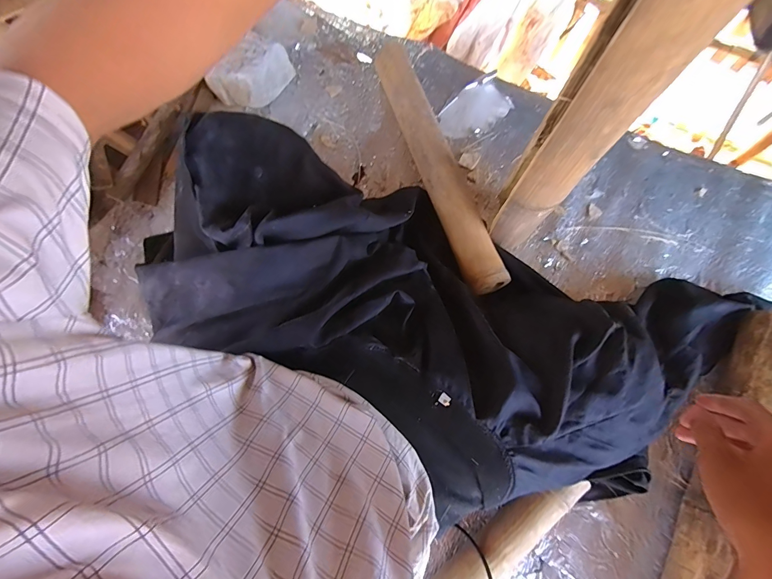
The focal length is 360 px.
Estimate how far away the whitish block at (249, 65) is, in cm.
72.5
